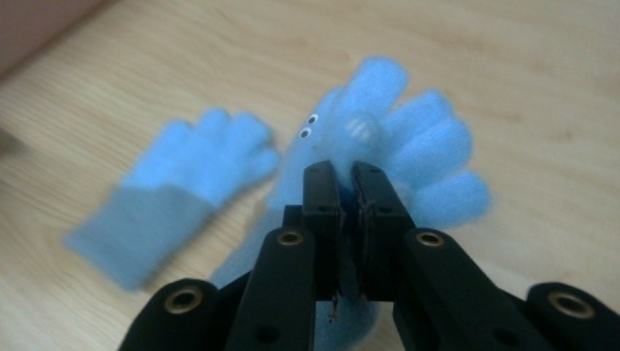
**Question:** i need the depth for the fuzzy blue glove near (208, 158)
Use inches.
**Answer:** 8.0 inches.

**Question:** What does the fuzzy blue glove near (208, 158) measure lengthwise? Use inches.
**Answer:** 5.0 inches.

